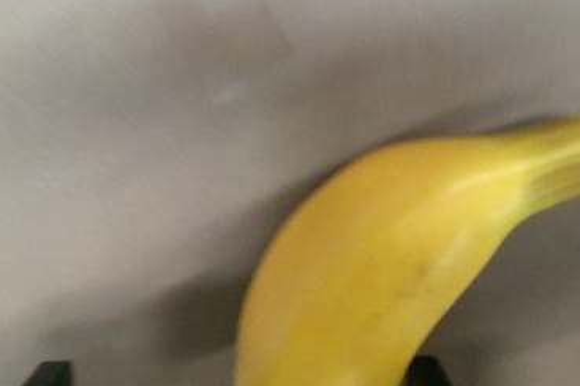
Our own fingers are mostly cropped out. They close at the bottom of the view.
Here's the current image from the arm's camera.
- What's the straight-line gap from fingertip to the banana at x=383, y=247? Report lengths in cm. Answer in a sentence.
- The straight-line distance between the gripper tips and the banana at x=383, y=247 is 6.2 cm.
